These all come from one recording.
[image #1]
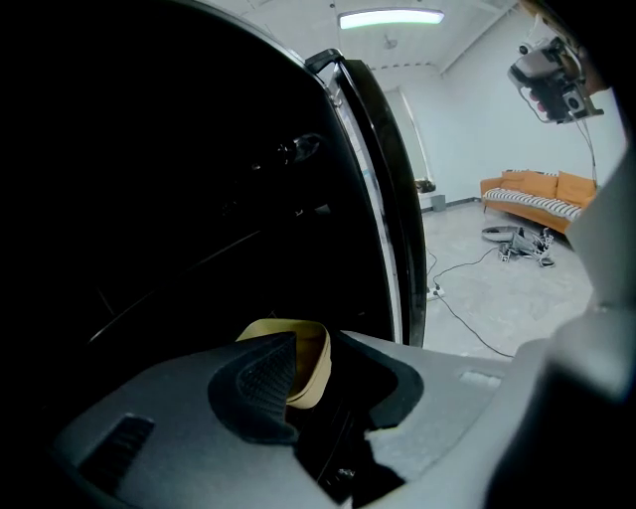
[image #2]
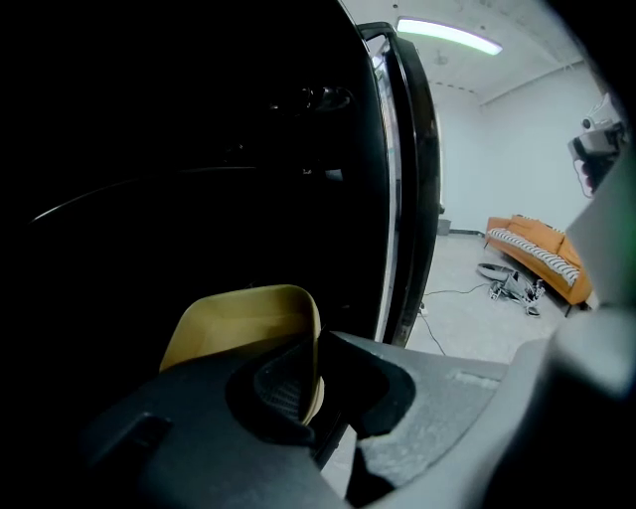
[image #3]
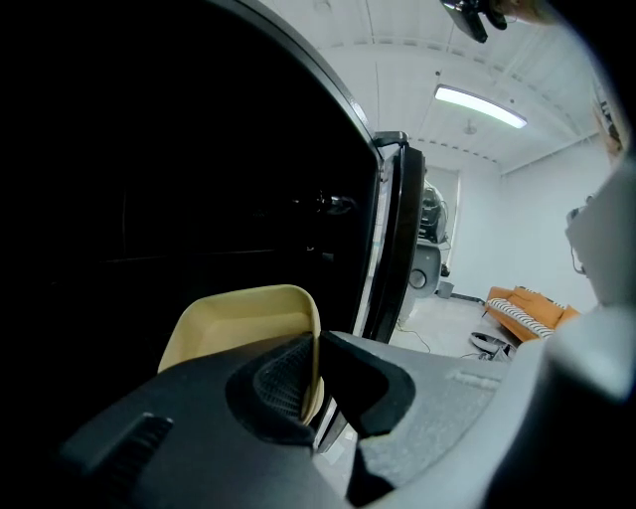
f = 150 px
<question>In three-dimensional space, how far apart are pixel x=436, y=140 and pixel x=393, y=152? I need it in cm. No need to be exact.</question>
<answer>~343 cm.</answer>
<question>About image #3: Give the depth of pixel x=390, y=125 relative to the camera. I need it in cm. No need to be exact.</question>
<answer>~195 cm.</answer>
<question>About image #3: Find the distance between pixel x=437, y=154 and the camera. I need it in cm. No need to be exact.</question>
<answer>~217 cm.</answer>
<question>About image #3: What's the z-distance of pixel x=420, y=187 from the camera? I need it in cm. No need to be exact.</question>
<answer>~18 cm.</answer>
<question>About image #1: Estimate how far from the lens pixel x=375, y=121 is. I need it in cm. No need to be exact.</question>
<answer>~14 cm.</answer>
